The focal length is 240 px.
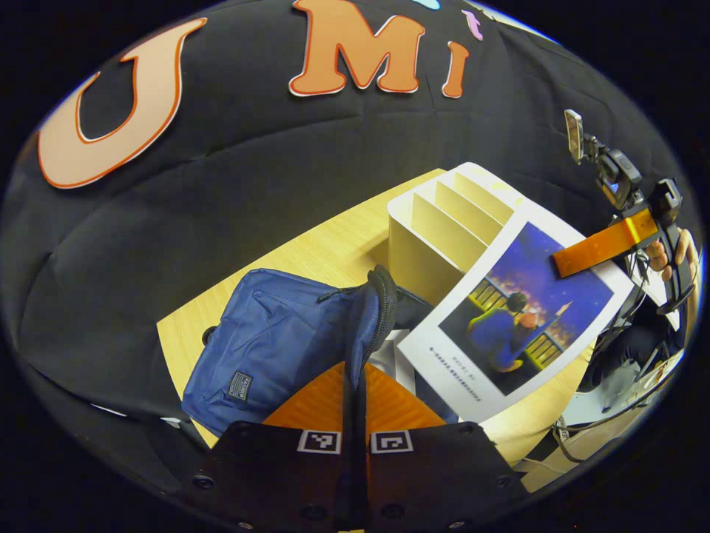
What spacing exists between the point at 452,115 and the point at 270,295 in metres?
0.79

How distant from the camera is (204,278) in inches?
16.89

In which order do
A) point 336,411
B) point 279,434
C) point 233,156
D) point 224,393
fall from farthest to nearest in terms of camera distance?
point 233,156 → point 224,393 → point 336,411 → point 279,434

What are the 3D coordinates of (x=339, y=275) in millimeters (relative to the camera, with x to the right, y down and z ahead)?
(-32, 20, 494)

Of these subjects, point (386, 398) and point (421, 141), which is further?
point (421, 141)

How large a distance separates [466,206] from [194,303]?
2.021ft

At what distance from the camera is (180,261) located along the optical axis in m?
0.36

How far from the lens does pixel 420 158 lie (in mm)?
665

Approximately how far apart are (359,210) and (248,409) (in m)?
0.58

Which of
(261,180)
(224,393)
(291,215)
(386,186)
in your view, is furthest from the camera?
(386,186)

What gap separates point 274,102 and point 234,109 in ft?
0.22

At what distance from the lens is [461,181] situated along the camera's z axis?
0.47 metres

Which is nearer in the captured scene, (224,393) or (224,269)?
(224,393)

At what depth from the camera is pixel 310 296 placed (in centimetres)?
34.7

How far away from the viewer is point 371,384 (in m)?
0.11

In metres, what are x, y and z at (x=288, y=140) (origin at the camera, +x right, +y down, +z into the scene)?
(-0.117, -0.258, 0.356)

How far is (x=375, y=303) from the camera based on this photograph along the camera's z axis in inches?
5.82

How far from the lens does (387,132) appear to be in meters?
0.51

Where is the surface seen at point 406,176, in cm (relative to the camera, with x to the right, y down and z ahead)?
(16.7, -32.7, 69.7)

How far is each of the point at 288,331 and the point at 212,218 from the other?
0.27 meters

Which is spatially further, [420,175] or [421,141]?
[420,175]

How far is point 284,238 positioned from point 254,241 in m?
0.08

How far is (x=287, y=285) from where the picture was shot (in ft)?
1.16
